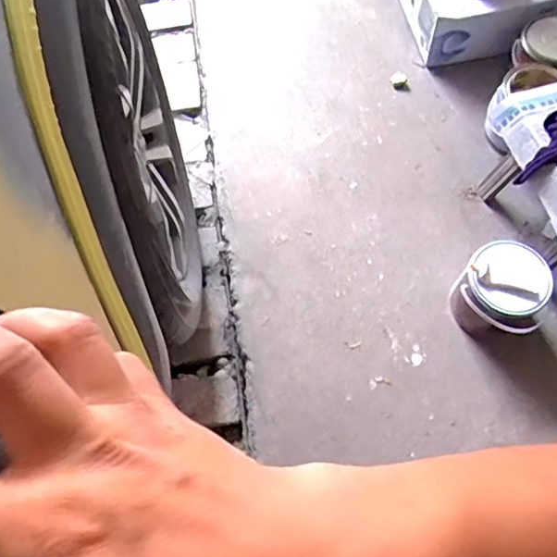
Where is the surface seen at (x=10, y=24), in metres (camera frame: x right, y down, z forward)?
(-0.182, -0.173, 0.367)

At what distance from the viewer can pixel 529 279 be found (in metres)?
0.977

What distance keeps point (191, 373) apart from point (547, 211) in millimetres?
817

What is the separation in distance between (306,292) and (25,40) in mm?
864

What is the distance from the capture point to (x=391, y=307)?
3.807ft

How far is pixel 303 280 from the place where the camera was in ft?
3.898

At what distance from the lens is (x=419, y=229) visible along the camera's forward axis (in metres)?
1.226

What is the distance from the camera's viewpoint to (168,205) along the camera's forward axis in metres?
1.044

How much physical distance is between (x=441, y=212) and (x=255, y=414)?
2.021ft

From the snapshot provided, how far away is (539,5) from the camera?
1238mm

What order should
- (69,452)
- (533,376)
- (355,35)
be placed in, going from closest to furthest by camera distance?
(69,452)
(533,376)
(355,35)

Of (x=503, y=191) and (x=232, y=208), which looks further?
(x=232, y=208)

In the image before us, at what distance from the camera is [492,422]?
1.058 m

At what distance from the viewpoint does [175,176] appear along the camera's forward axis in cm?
118.8

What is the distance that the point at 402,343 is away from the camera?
1.120m

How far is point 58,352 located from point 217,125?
1295 millimetres

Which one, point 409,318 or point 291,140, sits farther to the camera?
point 291,140

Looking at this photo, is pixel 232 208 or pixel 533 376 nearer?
pixel 533 376

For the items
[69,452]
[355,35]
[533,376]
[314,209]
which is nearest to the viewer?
[69,452]

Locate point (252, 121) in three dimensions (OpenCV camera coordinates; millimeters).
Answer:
(-69, -412, 1399)

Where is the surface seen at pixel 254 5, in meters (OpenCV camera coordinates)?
(-0.069, -0.805, 1.551)

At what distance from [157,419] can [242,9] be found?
1.604 m

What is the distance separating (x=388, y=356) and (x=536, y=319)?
0.305m
